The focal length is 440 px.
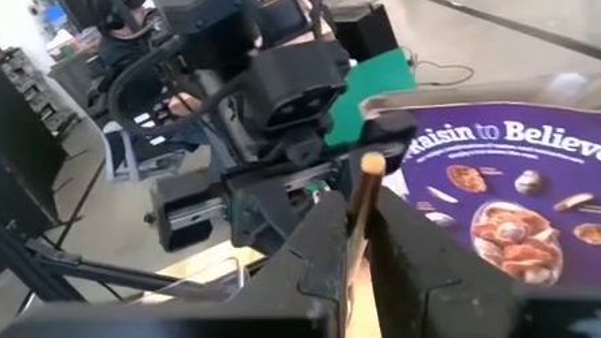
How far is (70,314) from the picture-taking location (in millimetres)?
35

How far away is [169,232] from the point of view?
0.827 ft

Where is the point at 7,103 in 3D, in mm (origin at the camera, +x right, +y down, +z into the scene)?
(-2680, -605, 3943)

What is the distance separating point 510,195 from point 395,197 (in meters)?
0.347

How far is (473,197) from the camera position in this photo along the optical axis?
422mm

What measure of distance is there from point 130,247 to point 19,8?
3084 mm

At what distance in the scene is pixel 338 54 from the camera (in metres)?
0.260

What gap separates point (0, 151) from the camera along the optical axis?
364.5 centimetres

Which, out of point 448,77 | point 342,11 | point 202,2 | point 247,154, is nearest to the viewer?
point 202,2

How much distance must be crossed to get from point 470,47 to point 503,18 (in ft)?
1.589

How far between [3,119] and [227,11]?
14.439ft

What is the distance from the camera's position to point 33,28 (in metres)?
4.492

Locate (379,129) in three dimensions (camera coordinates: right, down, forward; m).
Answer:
(0.056, -0.028, 0.310)

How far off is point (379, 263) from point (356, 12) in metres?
3.260

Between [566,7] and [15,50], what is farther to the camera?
[15,50]

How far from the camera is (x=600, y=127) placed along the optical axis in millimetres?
308

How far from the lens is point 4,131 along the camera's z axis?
3784mm

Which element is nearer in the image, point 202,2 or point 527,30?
point 202,2

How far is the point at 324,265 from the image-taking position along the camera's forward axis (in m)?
0.069

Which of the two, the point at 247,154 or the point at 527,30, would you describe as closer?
the point at 247,154

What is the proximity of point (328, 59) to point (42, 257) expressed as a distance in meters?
0.583

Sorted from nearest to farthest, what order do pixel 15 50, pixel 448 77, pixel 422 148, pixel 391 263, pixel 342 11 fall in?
1. pixel 391 263
2. pixel 422 148
3. pixel 448 77
4. pixel 342 11
5. pixel 15 50

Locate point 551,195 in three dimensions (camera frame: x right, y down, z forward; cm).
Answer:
(21.6, 2.3, 37.5)
